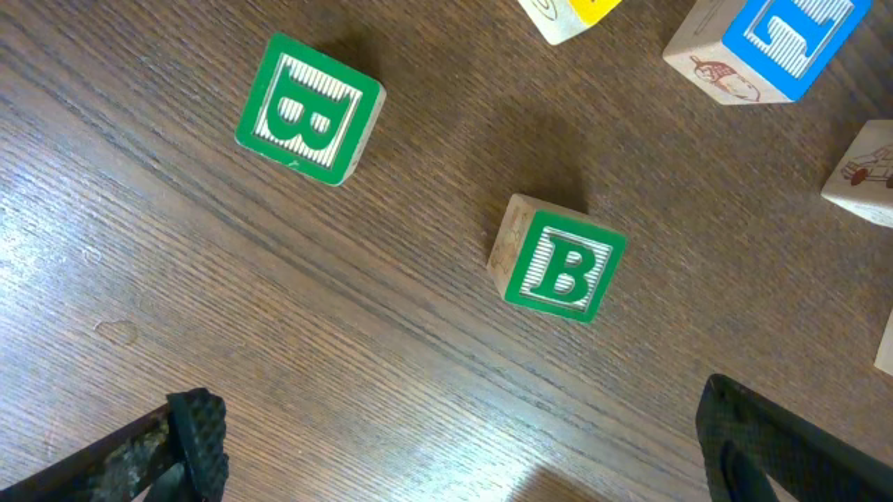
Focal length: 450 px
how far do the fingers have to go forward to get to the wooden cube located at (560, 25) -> Around 78 mm
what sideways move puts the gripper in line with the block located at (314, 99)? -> Left 34 mm
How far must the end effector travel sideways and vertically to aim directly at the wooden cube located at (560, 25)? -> Right 34 mm and up 74 mm
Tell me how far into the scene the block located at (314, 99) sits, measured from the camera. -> Around 117 mm
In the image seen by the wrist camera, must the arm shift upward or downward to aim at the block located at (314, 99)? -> Up
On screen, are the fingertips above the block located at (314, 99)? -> No
